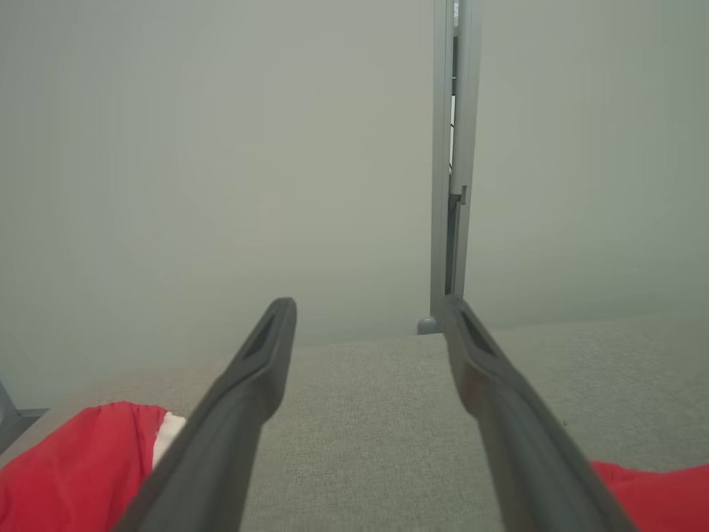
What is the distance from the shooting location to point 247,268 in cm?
68.6

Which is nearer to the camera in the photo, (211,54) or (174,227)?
(211,54)

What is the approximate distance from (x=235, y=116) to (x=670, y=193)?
2.598 feet

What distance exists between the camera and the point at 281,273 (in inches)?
27.22

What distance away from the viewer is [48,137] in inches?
23.11

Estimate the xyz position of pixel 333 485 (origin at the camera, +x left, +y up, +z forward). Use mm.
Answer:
(15, -153, 259)

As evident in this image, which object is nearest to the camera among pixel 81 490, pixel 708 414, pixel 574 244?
pixel 81 490

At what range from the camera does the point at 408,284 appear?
2.322 feet

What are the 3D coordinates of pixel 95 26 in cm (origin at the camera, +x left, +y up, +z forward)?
(38.3, 35.5, 52.9)

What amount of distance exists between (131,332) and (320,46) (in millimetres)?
631

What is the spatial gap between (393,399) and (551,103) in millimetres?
554

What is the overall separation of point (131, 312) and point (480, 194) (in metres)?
0.692

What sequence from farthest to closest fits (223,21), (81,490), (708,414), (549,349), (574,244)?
(574,244) → (223,21) → (549,349) → (708,414) → (81,490)

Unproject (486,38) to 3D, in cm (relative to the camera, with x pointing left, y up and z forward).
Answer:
(-20.7, 36.0, 55.2)

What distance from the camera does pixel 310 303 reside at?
2.353ft

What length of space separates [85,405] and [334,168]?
459 mm

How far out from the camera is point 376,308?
72.6 cm

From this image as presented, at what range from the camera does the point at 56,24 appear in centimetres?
52.6

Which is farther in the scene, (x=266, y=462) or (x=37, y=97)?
(x=37, y=97)

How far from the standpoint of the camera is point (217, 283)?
0.696m

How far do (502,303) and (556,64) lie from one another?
0.443m

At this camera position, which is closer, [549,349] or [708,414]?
[708,414]

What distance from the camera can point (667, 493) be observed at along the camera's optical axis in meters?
0.186
